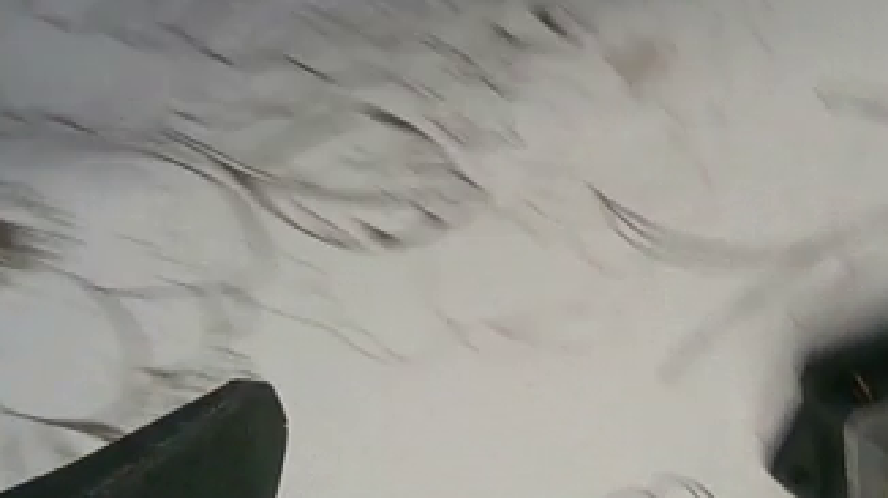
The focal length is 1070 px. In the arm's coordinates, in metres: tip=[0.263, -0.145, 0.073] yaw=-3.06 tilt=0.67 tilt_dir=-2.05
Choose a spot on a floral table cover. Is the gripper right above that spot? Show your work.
Floral table cover: at (469, 28)
Where the gripper would land: (429, 262)
Offset right in the picture ≈ 0.011 m
Offset up in the picture ≈ 0.045 m
Picture right, in the arm's axes = (cos(yaw), sin(yaw)) = (cos(-3.06), sin(-3.06)) = (-0.997, -0.082)
Picture up, in the arm's axes = (-sin(yaw), cos(yaw)) = (0.082, -0.997)
Move = offset right * picture right + offset up * picture up = 0.011 * (-0.997, -0.082) + 0.045 * (0.082, -0.997) = (-0.007, -0.046) m
New position = tip + move = (0.263, -0.145) + (-0.007, -0.046) = (0.256, -0.191) m
Length of the move = sqrt((-0.007)^2 + (-0.046)^2) = 0.047 m
Lined up (within 0.02 m)? 0.047 >= 0.02, so no
